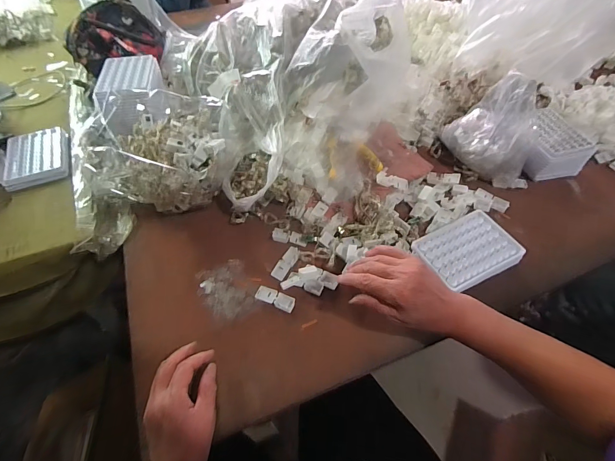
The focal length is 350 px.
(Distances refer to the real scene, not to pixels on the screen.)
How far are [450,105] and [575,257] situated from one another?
1.241 feet

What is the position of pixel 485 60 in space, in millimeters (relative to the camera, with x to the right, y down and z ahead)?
(388, -370, 753)

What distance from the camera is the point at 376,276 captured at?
1.284 ft

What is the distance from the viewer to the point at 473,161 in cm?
60.7

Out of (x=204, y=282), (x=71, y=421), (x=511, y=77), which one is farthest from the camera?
(x=71, y=421)

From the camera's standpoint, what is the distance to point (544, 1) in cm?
65.9

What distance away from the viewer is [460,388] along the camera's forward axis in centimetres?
118.4

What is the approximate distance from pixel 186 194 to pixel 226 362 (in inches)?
10.29

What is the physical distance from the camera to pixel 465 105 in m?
0.70

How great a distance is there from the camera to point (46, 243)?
514mm

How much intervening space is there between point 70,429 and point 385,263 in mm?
867

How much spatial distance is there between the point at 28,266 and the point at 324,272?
42.1 cm

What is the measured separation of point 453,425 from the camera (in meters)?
1.06

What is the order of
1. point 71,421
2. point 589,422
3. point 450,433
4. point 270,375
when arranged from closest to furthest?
point 589,422
point 270,375
point 71,421
point 450,433

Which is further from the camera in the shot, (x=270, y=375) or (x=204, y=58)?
(x=204, y=58)

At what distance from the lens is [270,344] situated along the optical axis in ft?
1.49

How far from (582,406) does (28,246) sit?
2.305 ft

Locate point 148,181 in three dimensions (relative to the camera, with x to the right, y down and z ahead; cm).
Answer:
(-24.8, -7.7, 54.2)

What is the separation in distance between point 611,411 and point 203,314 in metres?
0.46

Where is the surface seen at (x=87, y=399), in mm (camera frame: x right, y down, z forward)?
(-531, 407, 848)

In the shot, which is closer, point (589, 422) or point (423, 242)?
point (589, 422)

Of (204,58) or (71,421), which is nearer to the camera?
(204,58)

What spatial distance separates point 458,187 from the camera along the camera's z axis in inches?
24.23
